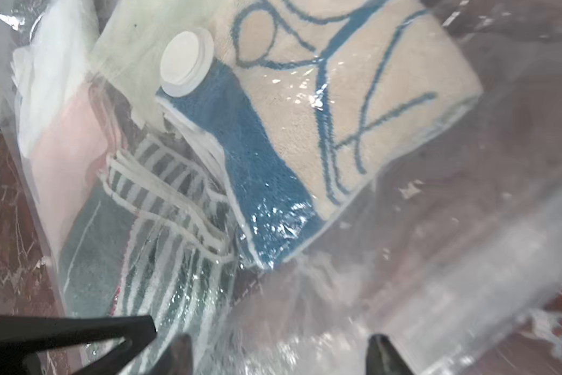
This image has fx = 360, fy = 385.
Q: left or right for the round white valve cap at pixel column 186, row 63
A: Left
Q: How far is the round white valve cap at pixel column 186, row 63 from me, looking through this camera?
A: 27.9cm
